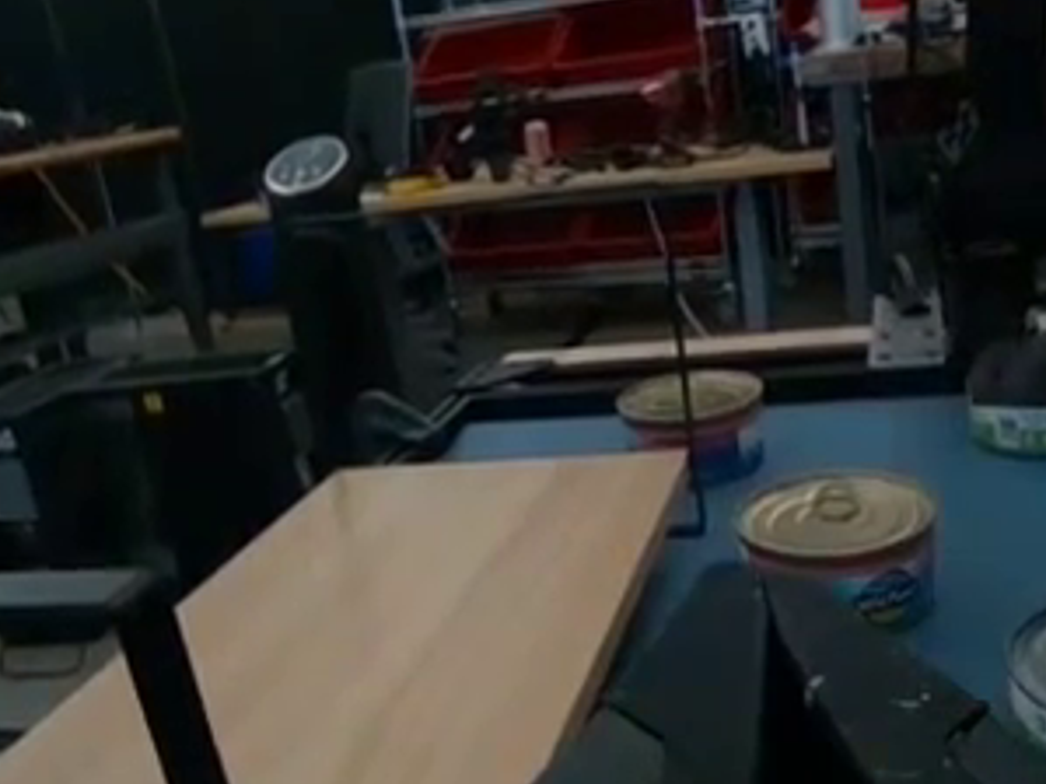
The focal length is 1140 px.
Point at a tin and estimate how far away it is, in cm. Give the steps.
Location: (841, 526)
Opposite edges: (746, 551), (932, 551)
Size in the image = 932 − 746 = 186 px
Physical size ≈ 7.4 cm
Distance = focal length × physical size ÷ size in the image = 1140 × 7.4 ÷ 186 = 45.4 cm
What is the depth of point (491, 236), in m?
3.554
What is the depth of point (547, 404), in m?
0.782
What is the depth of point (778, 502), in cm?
49.8
